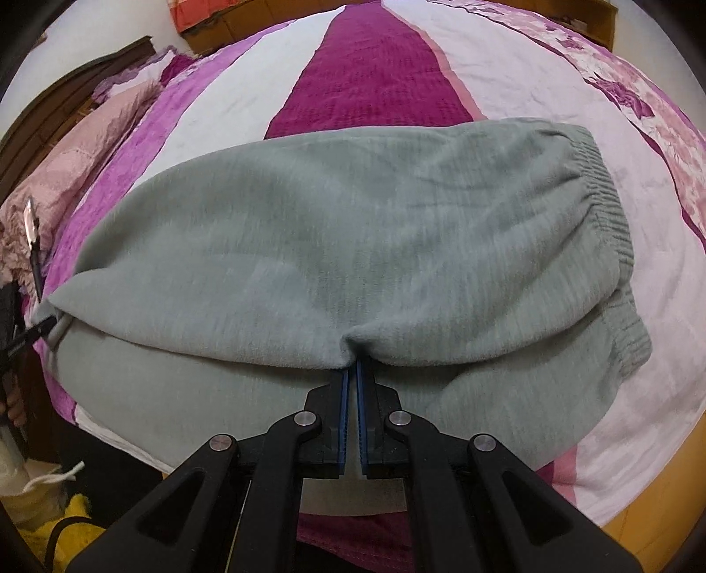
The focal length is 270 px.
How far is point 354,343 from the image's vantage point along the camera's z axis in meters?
0.107

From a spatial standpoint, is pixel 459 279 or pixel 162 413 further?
pixel 162 413

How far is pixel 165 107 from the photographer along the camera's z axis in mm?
495

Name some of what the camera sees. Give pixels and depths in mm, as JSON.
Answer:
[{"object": "bed", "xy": [375, 74], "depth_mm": 217}, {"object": "grey pants", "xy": [344, 238], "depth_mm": 124}]

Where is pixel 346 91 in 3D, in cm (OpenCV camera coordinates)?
(-0.6, -20.0, 21.2)

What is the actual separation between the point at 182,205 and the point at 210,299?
8.5 centimetres

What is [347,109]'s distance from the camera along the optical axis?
19.4 cm

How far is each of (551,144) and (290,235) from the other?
169 millimetres

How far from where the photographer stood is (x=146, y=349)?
0.146 meters

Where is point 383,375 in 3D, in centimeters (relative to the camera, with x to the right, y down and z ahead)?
(1.3, 3.2, 10.7)

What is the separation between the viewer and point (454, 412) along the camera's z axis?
9.0cm

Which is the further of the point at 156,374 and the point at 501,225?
the point at 156,374

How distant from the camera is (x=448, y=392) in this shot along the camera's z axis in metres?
0.095

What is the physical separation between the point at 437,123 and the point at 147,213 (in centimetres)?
23.9

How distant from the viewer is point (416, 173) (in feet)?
0.432

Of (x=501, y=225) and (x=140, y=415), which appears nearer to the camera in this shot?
(x=501, y=225)

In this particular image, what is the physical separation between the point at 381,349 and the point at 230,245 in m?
0.108

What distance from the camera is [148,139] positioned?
0.401 m
